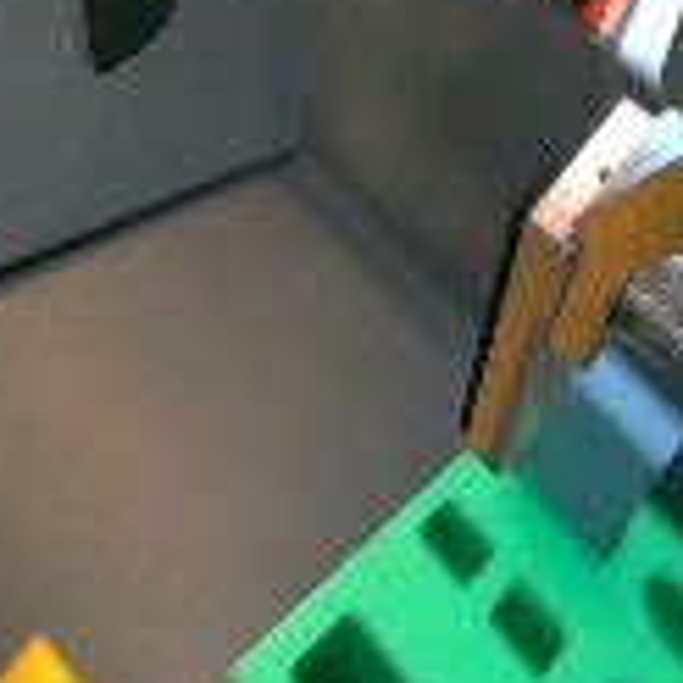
**Question:** Depth estimate for the spot at (413,452), please. A rough figure will do.
**Answer:** 478 millimetres or so.

**Question:** What distance is there between the spot at (530,591) and the spot at (435,197)? A rough figure will do.
**Answer:** Somewhere around 248 millimetres.

**Question:** I need to know: is the spot at (402,430) nearer the camera than the spot at (435,197) is?
**Answer:** yes

**Question:** What depth would a depth sensor at the camera report for the spot at (69,591)? A rough figure will do.
**Answer:** Looks like 348 millimetres.

**Question:** Determine whether the spot at (52,608) is positioned farther from the camera than the spot at (36,47).
**Answer:** no

